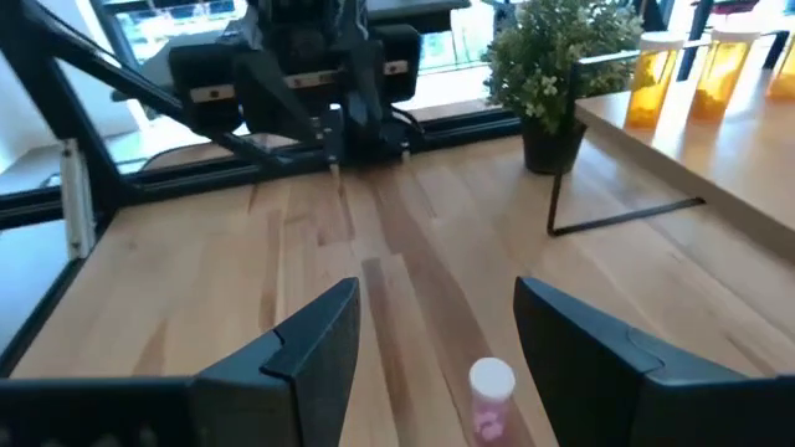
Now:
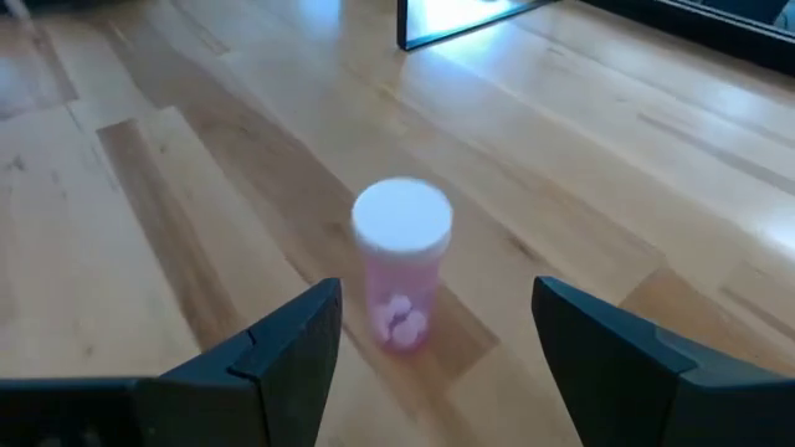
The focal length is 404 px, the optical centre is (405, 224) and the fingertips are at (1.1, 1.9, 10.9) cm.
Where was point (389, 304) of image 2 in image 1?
[484, 414]
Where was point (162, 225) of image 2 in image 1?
[385, 339]
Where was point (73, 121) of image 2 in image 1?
[351, 253]
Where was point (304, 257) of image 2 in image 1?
[452, 377]
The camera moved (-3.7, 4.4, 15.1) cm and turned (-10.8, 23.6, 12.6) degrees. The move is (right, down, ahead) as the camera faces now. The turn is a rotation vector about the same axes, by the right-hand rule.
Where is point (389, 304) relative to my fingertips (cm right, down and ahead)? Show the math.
In image 1: (484, 414)
Lens distortion: small
Corrected for the turn = (484, 414) rotated by (10.8, -23.6, -12.6) degrees = (345, 324)
Shift in x = 345 − 389 = -44 px
Pixels from centre = 345 − 405 = -60 px
Depth = (focal length × move right − pixels from centre × move ahead) ÷ shift = (404 × (-3.7) − (-60) × 15.1) ÷ (-44) = (-1494.8 − (-906)) ÷ (-44) = -588.8 ÷ (-44) = 13.4 cm
Right of the camera = (x − centre x) × depth ÷ focal length = (389 − 405) × 13.4 ÷ 404 = -0.5 cm
Down from the camera = (y − centre y) × depth ÷ focal length = (304 − 224) × 13.4 ÷ 404 = 2.7 cm
From the fingertips = (right, down, depth) − fingertips = (-0.5, 2.7, 13.4) − (1.1, 1.9, 10.9) = (-1.6, 0.8, 2.5) cm
If I closed now, would that point be between the fingertips? no
